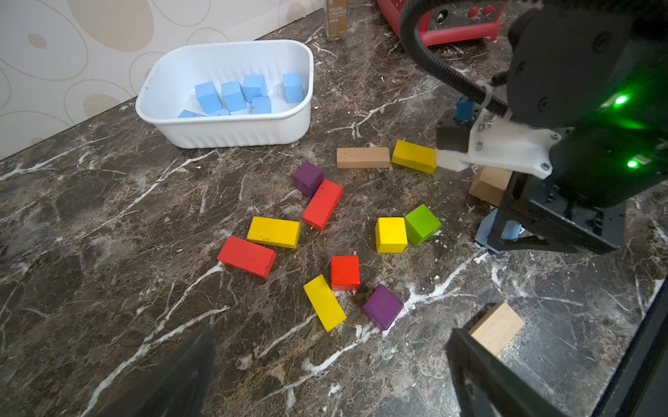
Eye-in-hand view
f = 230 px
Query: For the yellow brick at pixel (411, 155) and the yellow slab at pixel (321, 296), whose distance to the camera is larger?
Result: yellow brick
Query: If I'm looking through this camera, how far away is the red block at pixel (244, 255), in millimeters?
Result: 270
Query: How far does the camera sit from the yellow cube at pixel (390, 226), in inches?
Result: 10.4
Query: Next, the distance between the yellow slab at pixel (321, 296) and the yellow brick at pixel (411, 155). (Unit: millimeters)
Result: 213
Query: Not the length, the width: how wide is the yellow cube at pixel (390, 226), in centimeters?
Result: 3.4
